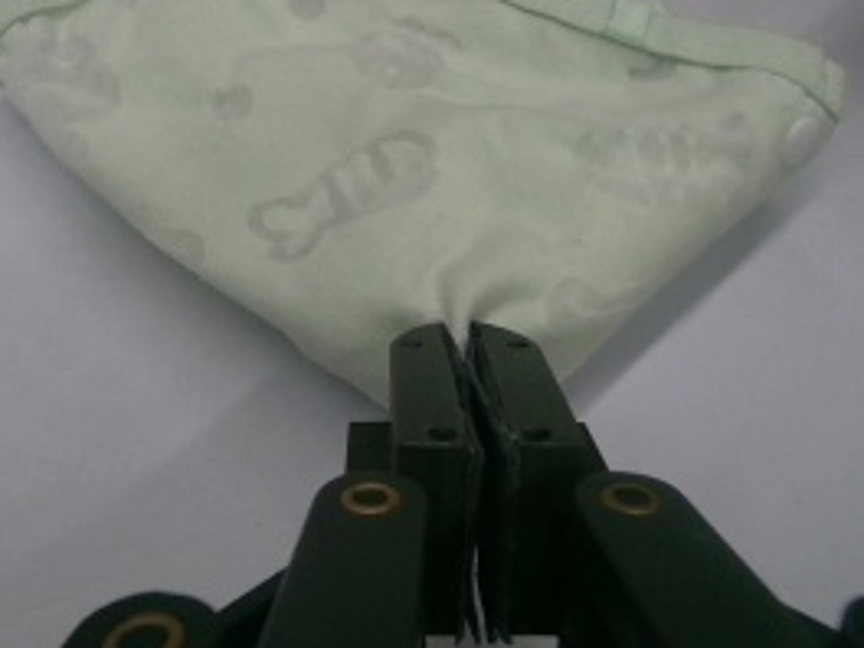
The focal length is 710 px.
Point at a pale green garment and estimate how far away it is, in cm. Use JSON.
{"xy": [417, 139], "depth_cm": 12.0}
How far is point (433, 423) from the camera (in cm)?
7.8
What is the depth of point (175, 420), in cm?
12.3
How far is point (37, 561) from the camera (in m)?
0.11
